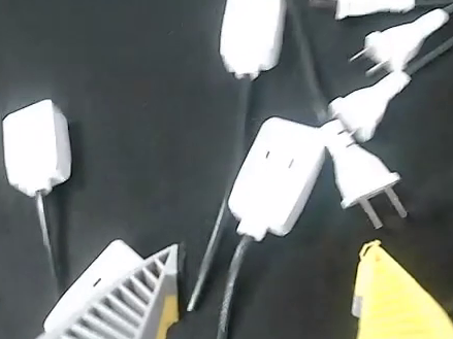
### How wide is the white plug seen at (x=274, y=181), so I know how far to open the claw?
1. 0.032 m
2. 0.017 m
1

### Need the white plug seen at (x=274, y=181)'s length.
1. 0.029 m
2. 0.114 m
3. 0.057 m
3

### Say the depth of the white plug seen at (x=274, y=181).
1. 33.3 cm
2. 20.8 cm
2

